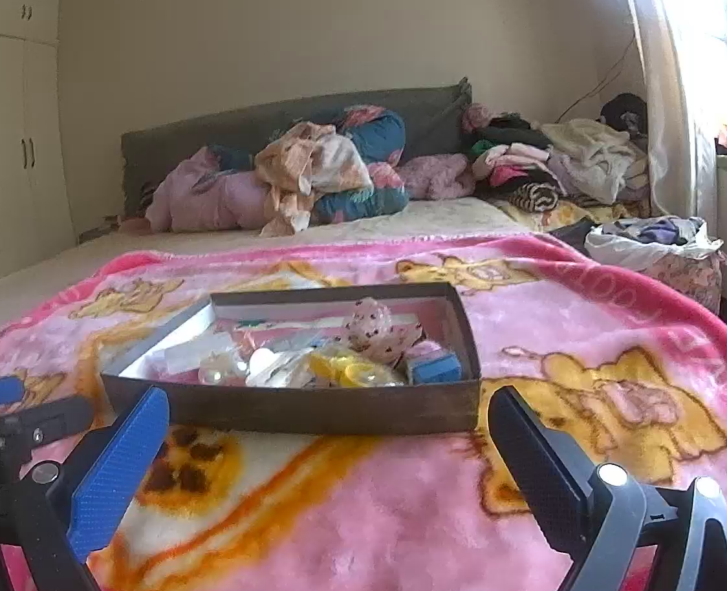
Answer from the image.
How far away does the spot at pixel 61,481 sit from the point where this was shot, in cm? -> 6.0
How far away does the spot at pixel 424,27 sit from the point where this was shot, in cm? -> 201.6
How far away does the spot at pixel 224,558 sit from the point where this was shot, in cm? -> 16.8
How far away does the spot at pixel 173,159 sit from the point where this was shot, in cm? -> 208.7
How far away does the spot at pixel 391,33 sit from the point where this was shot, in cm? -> 204.1
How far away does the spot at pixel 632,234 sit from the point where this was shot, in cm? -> 121.7
